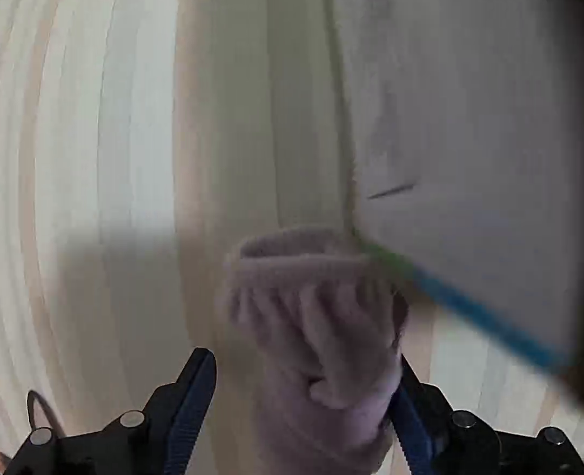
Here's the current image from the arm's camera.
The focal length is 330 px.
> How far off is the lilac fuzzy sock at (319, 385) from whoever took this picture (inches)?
Depth: 3.2 inches.
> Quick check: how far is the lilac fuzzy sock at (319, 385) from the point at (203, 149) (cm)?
About 8.3 centimetres apart.
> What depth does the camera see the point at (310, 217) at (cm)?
Somewhere near 10.6 centimetres.
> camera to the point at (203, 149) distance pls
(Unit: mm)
Looks like 108 millimetres.
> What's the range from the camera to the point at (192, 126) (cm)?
It's 10.8 centimetres away.
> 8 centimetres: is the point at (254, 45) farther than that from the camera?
yep
